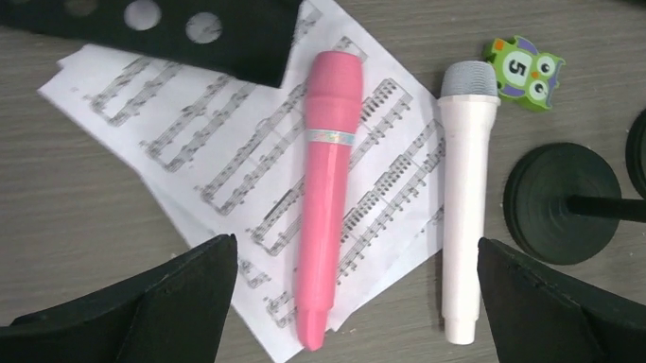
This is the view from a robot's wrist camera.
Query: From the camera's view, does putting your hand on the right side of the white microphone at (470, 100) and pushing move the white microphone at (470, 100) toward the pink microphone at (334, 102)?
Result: yes
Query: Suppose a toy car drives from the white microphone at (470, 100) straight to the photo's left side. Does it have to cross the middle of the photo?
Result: yes
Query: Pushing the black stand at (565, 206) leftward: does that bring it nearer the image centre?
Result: yes
